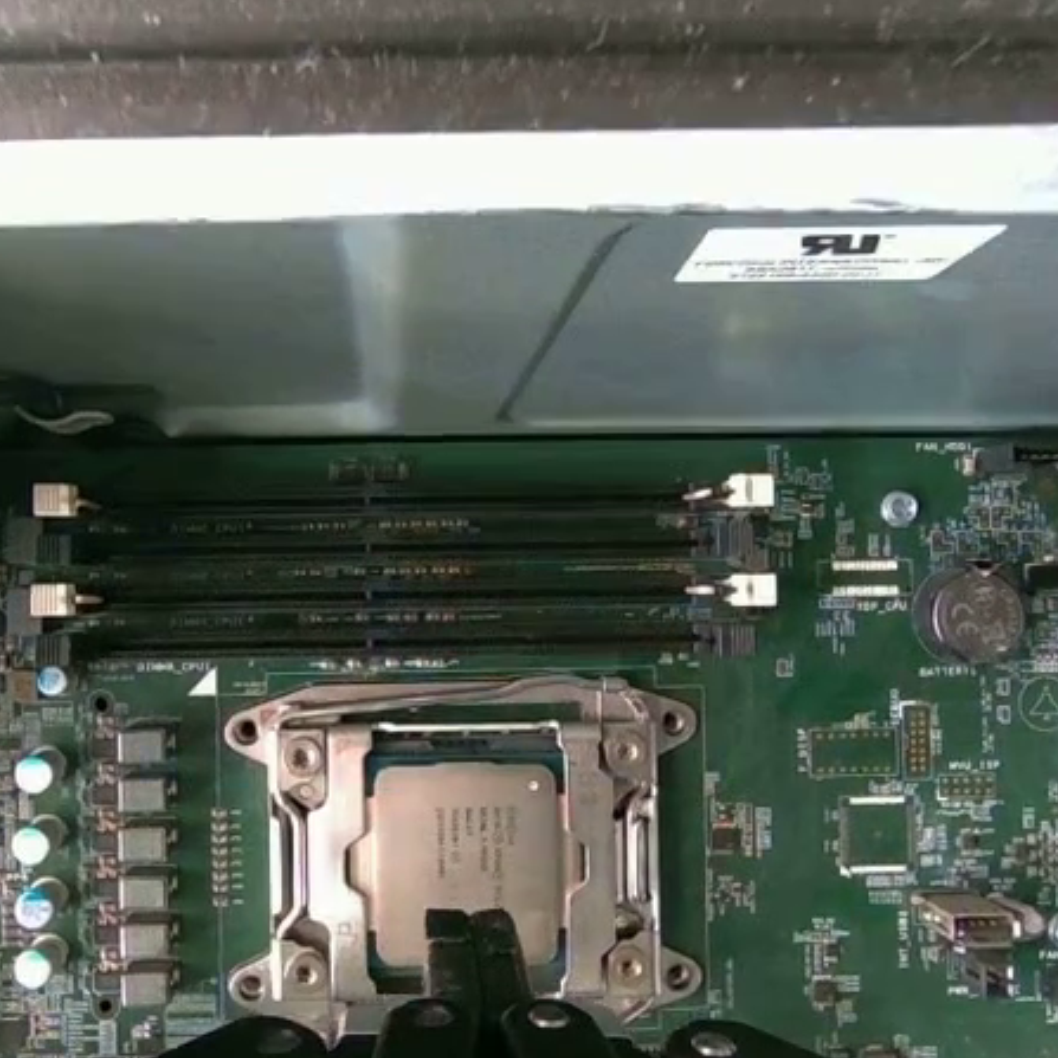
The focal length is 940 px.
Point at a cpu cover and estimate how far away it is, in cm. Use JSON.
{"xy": [455, 715], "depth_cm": 20.4}
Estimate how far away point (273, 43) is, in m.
0.059
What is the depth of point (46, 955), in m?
0.197
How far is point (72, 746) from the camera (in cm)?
20.6
